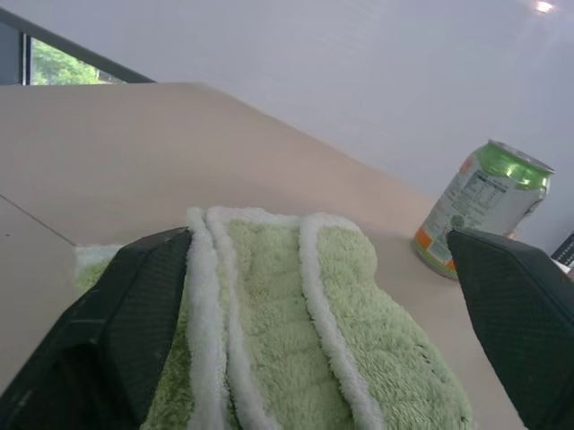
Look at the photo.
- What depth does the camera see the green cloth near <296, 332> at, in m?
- 0.111 m
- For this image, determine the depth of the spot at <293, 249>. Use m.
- 0.140 m
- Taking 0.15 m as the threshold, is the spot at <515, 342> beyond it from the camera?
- Nope
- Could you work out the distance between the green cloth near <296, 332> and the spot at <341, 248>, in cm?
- 4.6 cm
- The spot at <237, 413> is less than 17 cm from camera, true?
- Yep
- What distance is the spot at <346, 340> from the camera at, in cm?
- 11.3 cm
